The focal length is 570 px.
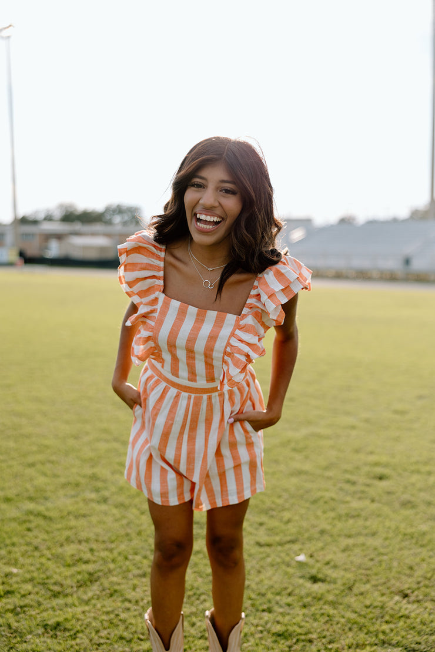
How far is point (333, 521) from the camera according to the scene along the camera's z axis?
3.13 metres

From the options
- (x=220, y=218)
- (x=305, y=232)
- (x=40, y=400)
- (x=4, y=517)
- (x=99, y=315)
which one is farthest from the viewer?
(x=305, y=232)

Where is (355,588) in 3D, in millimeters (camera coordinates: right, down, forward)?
(614, 1170, 2537)

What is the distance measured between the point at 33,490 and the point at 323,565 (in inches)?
69.1

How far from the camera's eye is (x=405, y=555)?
2799 millimetres

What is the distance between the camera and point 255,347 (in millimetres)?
1897

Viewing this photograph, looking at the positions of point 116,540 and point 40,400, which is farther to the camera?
point 40,400

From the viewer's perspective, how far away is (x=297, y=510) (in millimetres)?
3234

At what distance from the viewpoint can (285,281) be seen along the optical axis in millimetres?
1887

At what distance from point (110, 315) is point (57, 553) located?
9.69 metres

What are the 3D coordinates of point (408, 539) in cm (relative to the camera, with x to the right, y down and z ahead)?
(99, 110, 294)

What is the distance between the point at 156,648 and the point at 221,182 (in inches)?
64.8

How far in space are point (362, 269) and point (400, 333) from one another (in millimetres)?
21376

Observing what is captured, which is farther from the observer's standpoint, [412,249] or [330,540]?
[412,249]

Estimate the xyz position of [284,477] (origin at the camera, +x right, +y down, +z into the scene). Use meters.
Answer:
(0.43, 0.98, 3.66)

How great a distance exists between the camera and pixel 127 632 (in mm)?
2246

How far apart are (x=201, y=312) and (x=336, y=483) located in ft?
7.03

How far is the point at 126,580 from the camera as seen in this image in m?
2.57

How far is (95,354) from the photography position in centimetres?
777

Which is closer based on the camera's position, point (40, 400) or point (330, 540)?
point (330, 540)

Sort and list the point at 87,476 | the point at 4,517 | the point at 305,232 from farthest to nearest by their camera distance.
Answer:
the point at 305,232, the point at 87,476, the point at 4,517

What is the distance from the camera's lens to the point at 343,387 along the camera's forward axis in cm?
608

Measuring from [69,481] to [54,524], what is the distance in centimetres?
54
